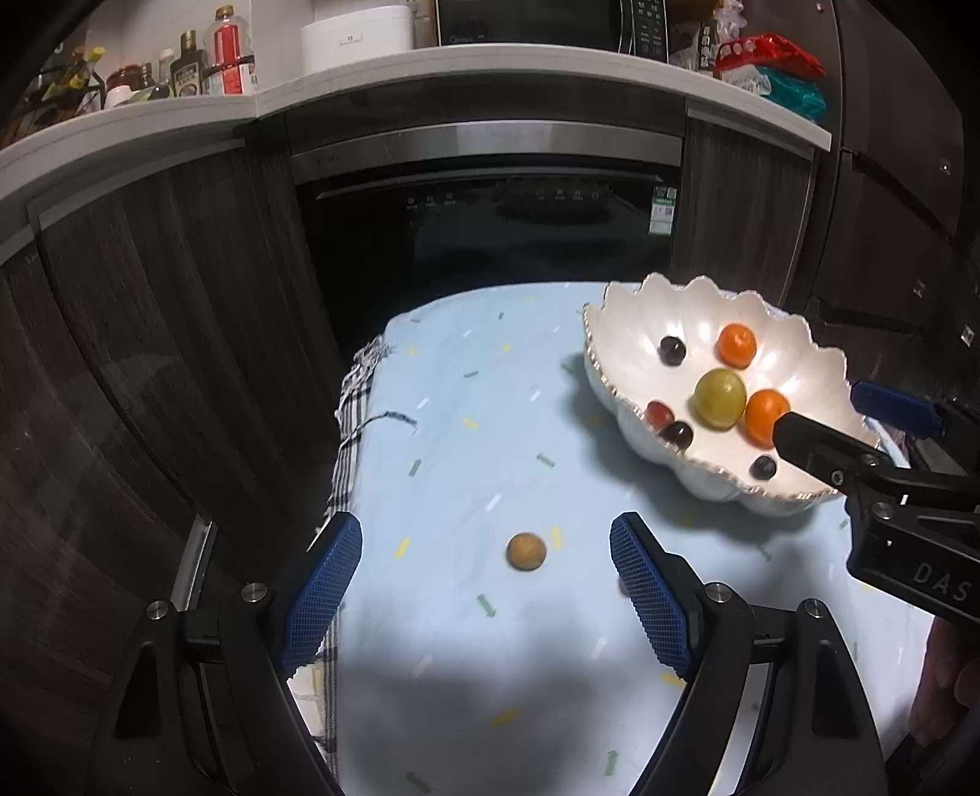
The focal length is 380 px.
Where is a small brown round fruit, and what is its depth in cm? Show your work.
Pixel: (525, 551)
Edge pixels: (506, 551), (546, 551)
Size in the image = 546 − 506 = 40 px
Real size ≈ 2.3 cm
Distance from the camera = focal length × real size ÷ size in the image = 380 × 2.3 ÷ 40 = 21.8 cm
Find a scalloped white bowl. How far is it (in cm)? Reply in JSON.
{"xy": [624, 330], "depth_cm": 33.2}
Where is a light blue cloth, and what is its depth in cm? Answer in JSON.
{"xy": [454, 697], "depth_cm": 15.7}
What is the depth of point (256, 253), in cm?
41.2
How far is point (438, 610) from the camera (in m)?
0.194
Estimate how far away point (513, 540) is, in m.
0.210
